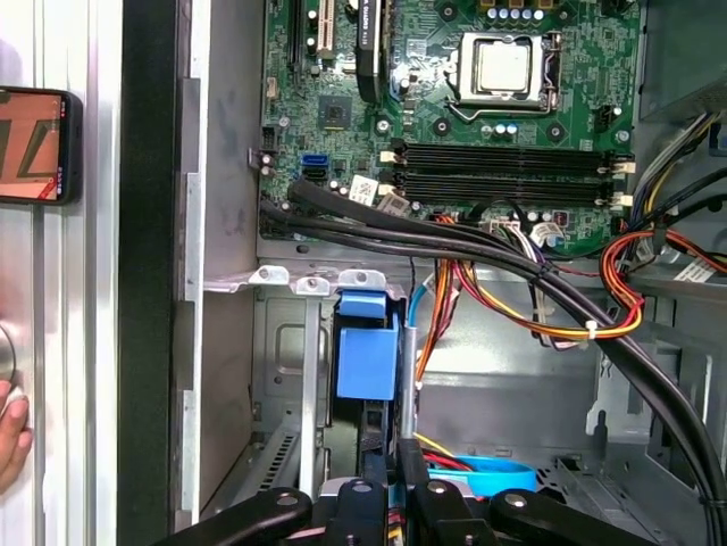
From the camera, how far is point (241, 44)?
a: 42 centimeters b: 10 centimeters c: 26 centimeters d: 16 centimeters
c
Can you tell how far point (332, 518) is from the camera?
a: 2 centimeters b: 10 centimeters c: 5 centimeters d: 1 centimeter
b
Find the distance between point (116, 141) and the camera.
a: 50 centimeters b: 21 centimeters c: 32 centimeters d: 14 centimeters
c
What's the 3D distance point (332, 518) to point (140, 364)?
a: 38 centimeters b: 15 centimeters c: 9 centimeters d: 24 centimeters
c
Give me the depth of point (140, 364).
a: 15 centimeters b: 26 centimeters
a
